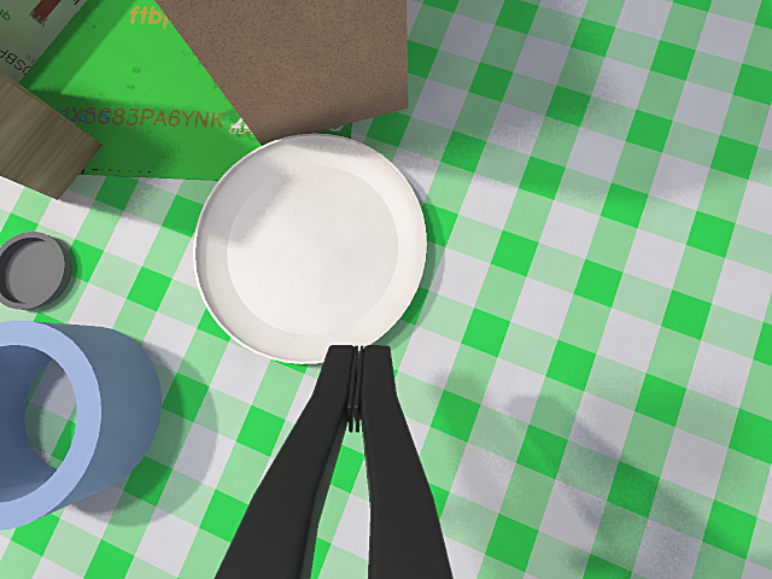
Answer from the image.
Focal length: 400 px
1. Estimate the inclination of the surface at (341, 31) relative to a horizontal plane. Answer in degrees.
About 90°.
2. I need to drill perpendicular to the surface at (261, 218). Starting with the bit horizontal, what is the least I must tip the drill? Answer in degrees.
About 90°.
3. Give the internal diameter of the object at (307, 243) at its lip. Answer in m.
About 0.139 metres.
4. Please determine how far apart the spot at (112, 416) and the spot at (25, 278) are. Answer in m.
About 0.132 metres.
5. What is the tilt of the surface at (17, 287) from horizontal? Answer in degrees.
About 0°.
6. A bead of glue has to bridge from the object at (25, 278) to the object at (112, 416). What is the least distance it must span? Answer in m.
About 0.019 metres.
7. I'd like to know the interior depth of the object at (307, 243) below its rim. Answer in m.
About 0.009 metres.
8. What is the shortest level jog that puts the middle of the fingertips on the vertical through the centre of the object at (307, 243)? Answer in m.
About 0.078 metres.
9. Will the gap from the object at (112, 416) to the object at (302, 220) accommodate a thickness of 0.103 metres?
No.
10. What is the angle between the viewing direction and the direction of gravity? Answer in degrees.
About 9°.
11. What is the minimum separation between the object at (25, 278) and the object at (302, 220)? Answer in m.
About 0.087 metres.
